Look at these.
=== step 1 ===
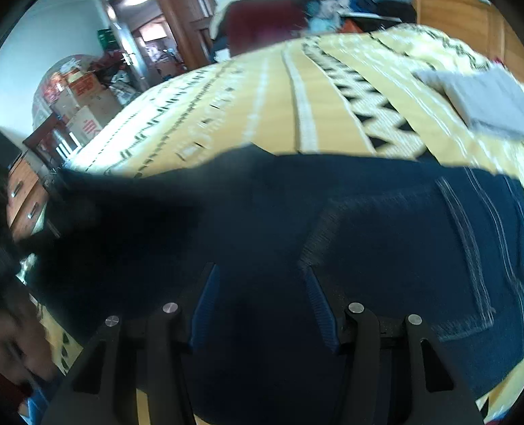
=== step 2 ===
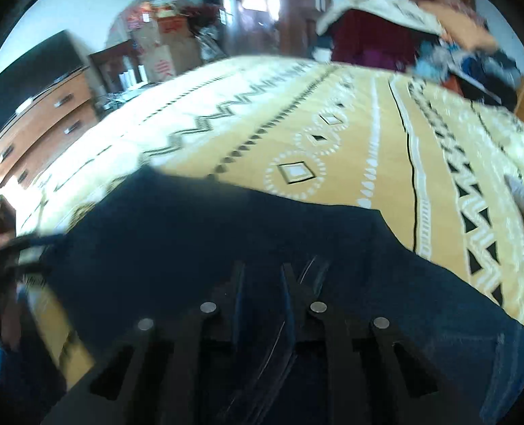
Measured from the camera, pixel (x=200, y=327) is 65 mm away.
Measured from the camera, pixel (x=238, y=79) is 558 mm away.
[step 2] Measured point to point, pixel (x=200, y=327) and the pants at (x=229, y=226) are 117 mm apart.
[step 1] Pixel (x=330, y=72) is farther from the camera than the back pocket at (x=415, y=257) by 252 mm.
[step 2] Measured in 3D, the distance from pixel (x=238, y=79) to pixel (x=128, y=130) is 374 mm.
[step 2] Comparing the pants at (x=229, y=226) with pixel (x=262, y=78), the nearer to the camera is the pants at (x=229, y=226).
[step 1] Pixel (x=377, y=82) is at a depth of 286 mm.
